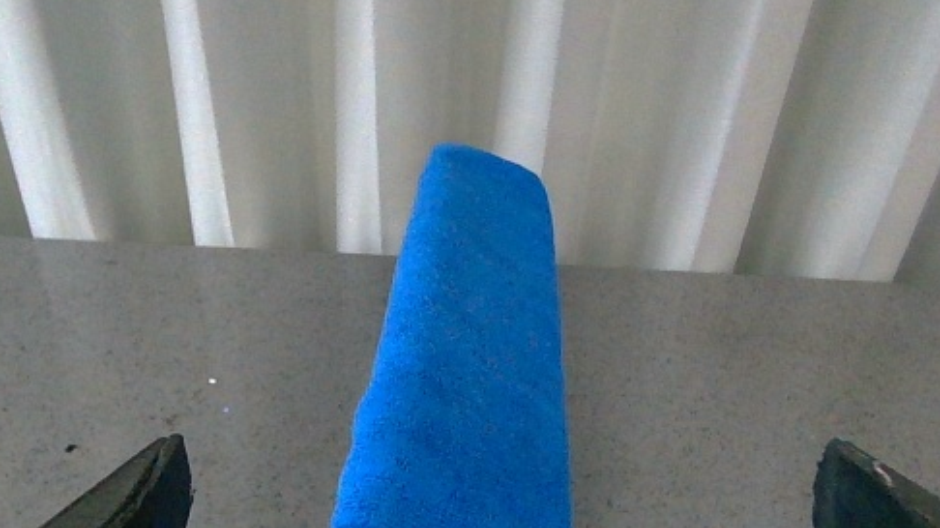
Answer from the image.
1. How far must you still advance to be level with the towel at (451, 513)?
That'd be 5.7 in.
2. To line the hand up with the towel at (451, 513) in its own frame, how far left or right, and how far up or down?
Go 0.1 in right and 6.0 in down.
